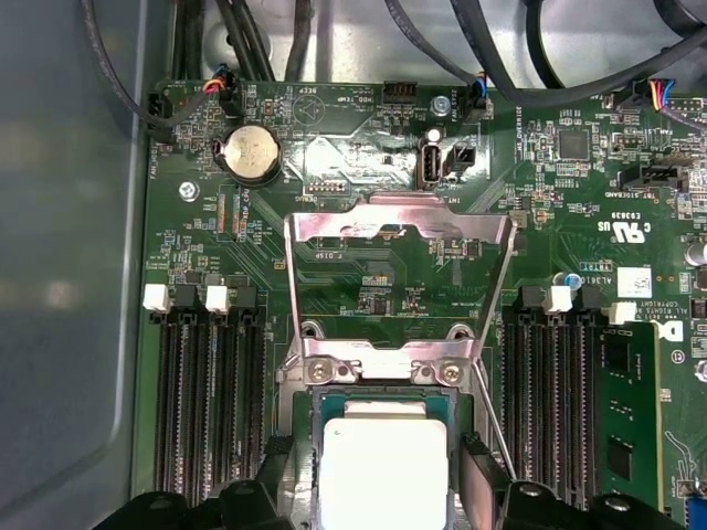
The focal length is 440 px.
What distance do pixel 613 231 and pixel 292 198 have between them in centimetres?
12.3

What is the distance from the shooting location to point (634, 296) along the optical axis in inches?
6.45

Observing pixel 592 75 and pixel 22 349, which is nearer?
pixel 22 349

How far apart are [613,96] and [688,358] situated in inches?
4.09

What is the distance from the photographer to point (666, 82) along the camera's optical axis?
5.93 inches

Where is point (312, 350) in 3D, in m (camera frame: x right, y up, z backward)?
(-0.014, -0.028, -0.153)

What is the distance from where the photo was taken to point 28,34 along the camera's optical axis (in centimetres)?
10.6

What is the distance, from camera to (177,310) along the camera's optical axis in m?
0.150

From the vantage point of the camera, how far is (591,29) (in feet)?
0.609

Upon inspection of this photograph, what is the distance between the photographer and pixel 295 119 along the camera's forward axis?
0.167 meters

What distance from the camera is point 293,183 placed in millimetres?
165

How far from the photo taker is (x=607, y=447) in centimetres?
14.8

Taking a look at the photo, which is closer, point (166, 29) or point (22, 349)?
point (22, 349)

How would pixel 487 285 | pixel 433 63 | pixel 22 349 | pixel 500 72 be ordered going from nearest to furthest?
1. pixel 22 349
2. pixel 500 72
3. pixel 487 285
4. pixel 433 63

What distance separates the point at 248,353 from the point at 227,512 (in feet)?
0.229

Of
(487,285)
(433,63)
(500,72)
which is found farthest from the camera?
(433,63)

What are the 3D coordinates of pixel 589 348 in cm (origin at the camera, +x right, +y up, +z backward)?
(8.6, -2.8, -15.6)

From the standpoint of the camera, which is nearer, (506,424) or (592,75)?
(506,424)

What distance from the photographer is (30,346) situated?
0.357 ft

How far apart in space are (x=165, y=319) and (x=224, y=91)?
8.2 centimetres

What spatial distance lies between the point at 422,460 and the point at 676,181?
0.454 feet

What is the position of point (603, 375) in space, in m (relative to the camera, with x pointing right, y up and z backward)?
(0.088, -0.037, -0.152)

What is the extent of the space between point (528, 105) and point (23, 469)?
0.188m
